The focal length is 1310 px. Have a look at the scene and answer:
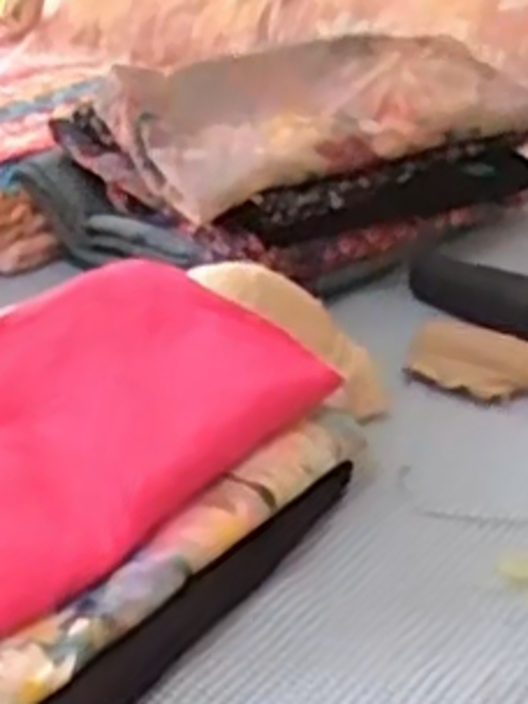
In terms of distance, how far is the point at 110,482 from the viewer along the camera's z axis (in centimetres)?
65.8

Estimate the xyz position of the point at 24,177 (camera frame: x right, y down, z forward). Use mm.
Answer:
(-176, -128, 949)

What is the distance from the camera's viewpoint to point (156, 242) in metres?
0.888

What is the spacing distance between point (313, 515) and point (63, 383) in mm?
145

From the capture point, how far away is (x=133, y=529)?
2.115 ft

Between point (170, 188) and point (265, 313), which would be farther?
point (170, 188)

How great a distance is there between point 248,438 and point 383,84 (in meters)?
0.362

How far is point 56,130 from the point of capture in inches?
37.69

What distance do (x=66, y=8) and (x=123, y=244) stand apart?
57.4 cm

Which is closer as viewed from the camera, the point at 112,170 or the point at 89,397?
the point at 89,397

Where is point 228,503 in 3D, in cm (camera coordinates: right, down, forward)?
(-1.8, 7.3, 65.4)

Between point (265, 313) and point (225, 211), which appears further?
point (225, 211)

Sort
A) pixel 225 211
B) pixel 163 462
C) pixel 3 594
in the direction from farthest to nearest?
pixel 225 211 > pixel 163 462 > pixel 3 594

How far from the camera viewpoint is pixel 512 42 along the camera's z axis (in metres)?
1.132

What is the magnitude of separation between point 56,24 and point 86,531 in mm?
879

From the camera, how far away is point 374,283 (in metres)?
0.910

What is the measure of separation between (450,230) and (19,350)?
0.383m

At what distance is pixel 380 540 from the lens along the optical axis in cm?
68.3

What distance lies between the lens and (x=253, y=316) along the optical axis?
0.727 meters

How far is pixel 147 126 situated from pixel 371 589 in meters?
0.386

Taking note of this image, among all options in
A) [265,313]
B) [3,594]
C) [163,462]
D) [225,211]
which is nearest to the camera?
[3,594]

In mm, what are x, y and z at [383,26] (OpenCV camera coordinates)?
(113, -305, 1210)

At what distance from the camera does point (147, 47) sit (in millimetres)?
1378
